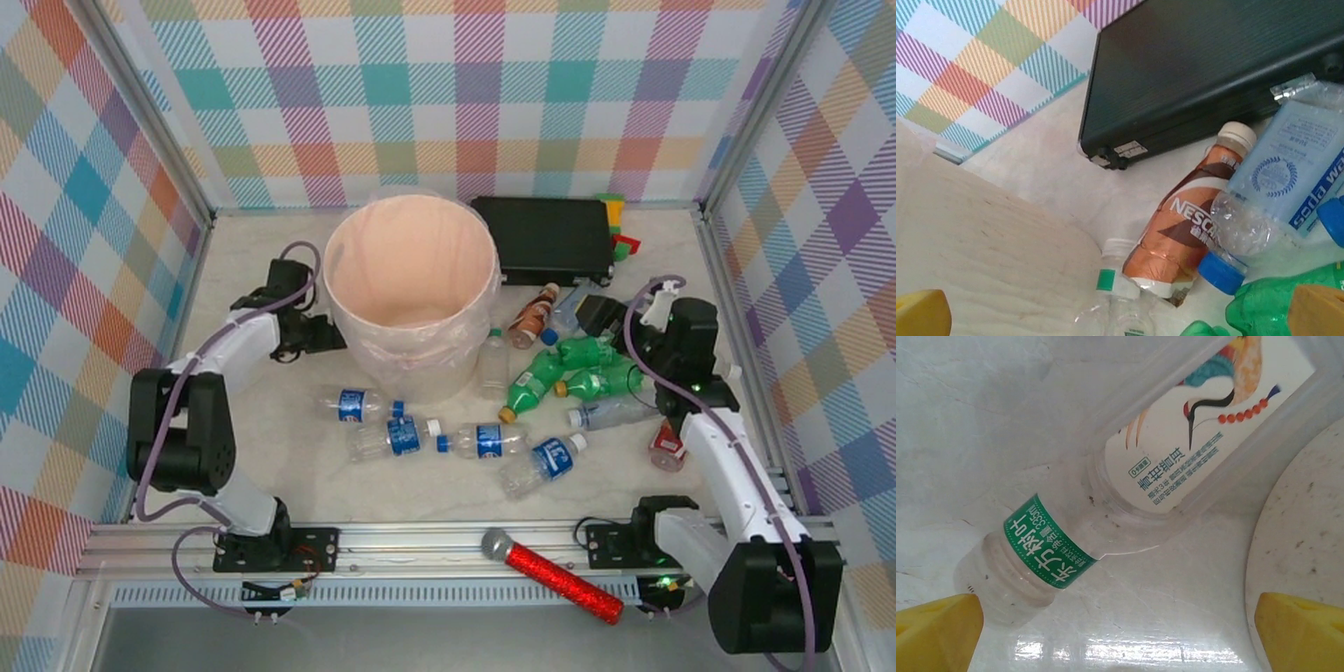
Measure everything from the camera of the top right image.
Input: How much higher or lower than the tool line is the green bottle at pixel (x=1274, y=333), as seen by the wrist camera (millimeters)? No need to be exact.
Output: down: 89 millimetres
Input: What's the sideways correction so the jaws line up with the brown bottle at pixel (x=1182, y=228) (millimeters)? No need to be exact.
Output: right: 51 millimetres
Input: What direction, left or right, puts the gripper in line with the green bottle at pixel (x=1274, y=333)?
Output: right
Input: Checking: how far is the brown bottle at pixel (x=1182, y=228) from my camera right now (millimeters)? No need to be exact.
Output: roughly 263 millimetres
